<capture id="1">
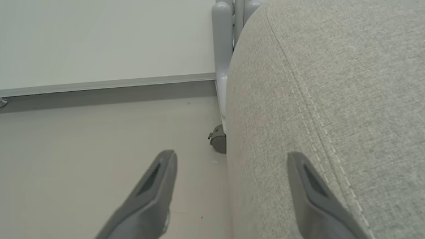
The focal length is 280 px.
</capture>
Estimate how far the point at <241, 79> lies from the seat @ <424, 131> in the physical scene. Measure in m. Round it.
0.17 m.

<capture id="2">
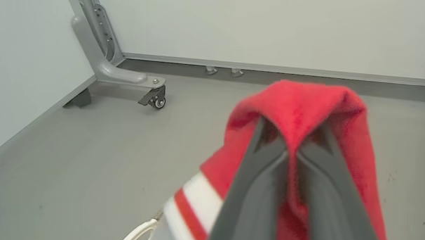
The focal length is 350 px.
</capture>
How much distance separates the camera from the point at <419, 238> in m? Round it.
0.54 m.

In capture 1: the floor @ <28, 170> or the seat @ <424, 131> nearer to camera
The seat.

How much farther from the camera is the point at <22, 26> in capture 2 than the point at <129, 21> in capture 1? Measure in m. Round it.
0.25 m.

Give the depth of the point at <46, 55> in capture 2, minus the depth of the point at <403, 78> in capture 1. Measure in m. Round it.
0.74 m.

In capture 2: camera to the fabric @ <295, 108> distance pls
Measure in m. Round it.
0.09 m.

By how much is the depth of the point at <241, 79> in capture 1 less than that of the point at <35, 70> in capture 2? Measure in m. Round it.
0.61 m.

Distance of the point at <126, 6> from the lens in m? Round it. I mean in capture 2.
0.99 m.

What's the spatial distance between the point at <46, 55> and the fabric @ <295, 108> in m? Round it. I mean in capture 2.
0.91 m.

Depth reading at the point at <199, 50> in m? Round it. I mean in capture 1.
0.63 m.

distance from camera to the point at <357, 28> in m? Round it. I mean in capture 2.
0.72 m.

